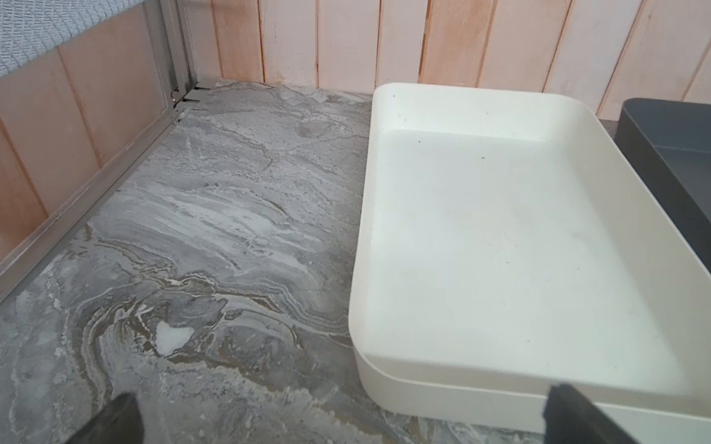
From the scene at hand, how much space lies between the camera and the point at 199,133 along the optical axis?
37.3 centimetres

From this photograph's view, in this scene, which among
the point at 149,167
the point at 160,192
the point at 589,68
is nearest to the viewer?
the point at 160,192

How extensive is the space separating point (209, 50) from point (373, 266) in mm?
360

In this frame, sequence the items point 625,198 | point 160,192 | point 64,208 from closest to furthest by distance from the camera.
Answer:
point 625,198
point 160,192
point 64,208

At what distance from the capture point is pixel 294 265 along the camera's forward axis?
0.879 ft

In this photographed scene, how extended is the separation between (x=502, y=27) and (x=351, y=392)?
0.375 metres

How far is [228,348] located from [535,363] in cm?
16.4

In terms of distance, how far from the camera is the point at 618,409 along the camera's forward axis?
17.4cm

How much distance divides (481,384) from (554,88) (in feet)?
1.162

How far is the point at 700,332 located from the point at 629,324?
32 millimetres

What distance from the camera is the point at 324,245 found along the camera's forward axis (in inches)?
11.04

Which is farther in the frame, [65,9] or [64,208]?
[64,208]

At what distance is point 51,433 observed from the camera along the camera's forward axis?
19.4 cm

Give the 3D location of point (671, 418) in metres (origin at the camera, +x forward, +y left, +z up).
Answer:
(0.174, -0.125, -0.072)

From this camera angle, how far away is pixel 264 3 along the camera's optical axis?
1.430 ft

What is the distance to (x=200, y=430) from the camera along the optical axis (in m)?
0.197

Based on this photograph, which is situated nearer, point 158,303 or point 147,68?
point 158,303

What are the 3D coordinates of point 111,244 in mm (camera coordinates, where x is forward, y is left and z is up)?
(274, 165, -13)

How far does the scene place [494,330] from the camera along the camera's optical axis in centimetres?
24.0

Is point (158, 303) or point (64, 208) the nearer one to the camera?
point (158, 303)

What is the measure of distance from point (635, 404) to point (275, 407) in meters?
0.177

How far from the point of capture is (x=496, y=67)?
0.446 metres

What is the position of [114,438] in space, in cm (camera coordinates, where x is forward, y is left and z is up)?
(8.5, 4.8, -4.0)
